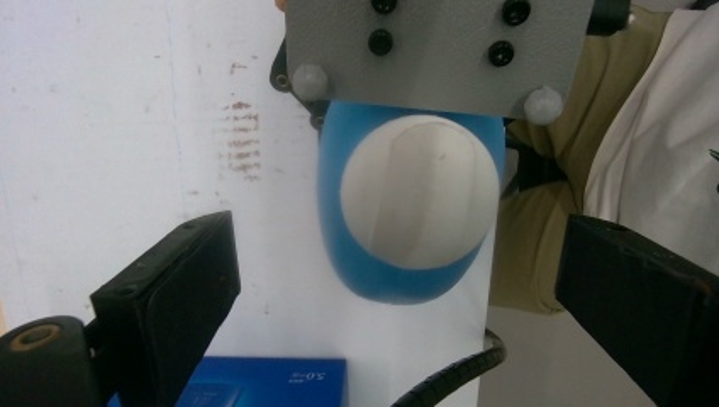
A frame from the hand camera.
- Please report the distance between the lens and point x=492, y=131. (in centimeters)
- 9.7 cm or so.
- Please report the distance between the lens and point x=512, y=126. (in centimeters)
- 47.5 cm or so.
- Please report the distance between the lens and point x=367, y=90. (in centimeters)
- 8.9 cm or so.
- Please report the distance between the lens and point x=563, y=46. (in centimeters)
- 8.1 cm or so.
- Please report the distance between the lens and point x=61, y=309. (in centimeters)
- 38.3 cm or so.
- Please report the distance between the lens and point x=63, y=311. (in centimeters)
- 38.3 cm or so.
